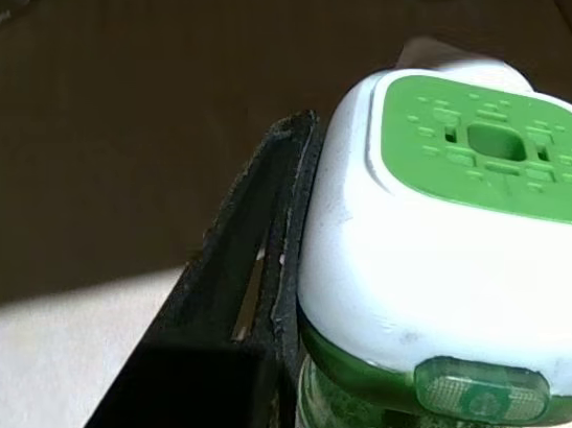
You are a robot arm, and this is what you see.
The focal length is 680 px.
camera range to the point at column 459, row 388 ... 7.5 cm.
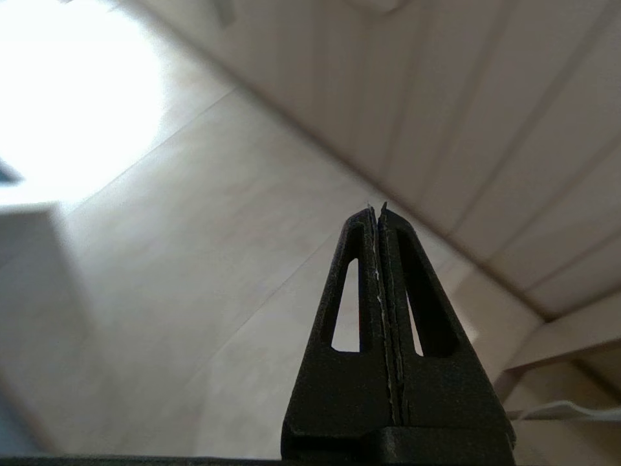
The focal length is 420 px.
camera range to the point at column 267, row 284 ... 105.7 cm.
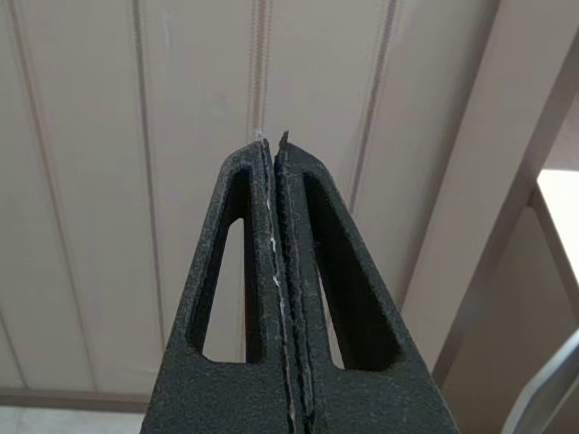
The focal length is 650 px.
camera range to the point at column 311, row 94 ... 63.2 cm.
